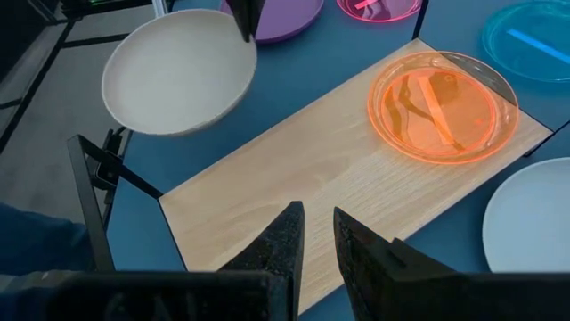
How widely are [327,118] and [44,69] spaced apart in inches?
92.75

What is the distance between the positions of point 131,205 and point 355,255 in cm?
39.0

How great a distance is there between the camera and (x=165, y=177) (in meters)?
0.40

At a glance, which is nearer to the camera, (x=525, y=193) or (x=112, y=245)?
(x=525, y=193)

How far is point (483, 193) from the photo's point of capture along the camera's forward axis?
323mm

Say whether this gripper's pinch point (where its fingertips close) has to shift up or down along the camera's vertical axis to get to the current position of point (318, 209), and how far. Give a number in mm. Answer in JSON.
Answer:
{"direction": "down", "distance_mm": 34}

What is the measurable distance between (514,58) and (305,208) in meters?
0.36

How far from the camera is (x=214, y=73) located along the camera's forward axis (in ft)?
1.22

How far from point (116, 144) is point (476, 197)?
48.6cm

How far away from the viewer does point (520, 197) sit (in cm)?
30.7

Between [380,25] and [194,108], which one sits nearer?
[194,108]

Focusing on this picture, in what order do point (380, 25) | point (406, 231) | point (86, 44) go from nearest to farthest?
point (406, 231) → point (380, 25) → point (86, 44)

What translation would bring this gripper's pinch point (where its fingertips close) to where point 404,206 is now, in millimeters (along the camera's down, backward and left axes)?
(28, -190, -114)

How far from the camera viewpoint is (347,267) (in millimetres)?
85

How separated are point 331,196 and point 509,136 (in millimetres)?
199

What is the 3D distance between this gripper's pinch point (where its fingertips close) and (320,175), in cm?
22.5

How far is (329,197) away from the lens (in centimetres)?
31.9

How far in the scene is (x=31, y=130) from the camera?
166.0 centimetres

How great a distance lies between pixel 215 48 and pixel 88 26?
233.8cm

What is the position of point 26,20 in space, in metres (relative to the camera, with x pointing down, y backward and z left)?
(-1.025, -2.086, 1.885)

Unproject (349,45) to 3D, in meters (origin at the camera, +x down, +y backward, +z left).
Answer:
(-0.186, -0.458, -0.103)

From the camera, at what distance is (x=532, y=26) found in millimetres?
412

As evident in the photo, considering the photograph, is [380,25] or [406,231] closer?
[406,231]

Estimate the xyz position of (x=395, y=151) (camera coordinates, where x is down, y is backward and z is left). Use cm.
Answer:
(-1.2, -32.6, -12.5)

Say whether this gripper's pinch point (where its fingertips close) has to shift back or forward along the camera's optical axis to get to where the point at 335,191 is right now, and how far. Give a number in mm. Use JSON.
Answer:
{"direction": "forward", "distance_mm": 211}

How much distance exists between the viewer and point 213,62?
0.38 m

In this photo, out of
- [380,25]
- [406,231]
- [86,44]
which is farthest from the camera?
[86,44]
